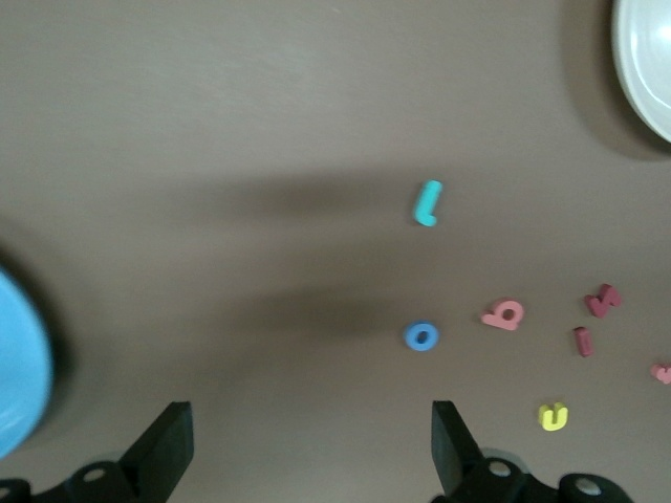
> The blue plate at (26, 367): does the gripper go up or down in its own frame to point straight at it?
Down.
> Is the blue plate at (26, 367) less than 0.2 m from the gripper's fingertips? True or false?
False.
